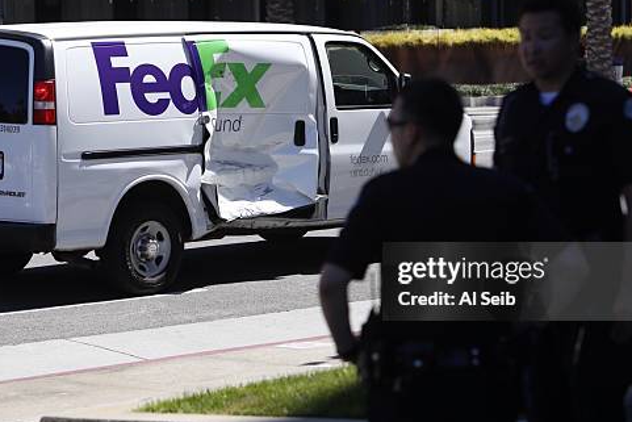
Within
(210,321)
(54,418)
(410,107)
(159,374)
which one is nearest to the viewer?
(410,107)

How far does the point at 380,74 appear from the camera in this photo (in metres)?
13.6

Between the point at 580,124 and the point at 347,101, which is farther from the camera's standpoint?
the point at 347,101

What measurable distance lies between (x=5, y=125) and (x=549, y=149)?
7.25 metres

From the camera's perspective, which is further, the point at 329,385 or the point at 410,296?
the point at 329,385

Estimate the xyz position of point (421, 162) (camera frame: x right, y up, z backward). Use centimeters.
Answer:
(30, 14, -436)

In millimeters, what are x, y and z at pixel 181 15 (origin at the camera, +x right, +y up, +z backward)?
(-4217, 6160, -48443)

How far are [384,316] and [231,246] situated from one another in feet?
35.2

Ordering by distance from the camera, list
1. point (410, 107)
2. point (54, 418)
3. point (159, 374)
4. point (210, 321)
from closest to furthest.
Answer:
1. point (410, 107)
2. point (54, 418)
3. point (159, 374)
4. point (210, 321)

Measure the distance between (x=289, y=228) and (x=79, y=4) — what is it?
1330 inches

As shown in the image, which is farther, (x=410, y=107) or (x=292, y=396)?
(x=292, y=396)

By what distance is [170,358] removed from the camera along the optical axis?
33.4 feet

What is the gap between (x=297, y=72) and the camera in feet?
42.4

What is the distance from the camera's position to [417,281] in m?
4.67

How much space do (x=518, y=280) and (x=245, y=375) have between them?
4.91 meters

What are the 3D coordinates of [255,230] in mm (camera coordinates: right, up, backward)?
(-512, -167, -13056)

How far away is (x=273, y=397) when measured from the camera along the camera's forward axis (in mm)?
7370

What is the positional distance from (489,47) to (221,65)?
23.8m

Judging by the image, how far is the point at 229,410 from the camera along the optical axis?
7202mm

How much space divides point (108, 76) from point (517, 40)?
83.4ft

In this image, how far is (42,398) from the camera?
29.7 ft

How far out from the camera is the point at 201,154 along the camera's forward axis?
1235 centimetres

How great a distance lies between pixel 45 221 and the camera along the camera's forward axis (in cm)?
1147
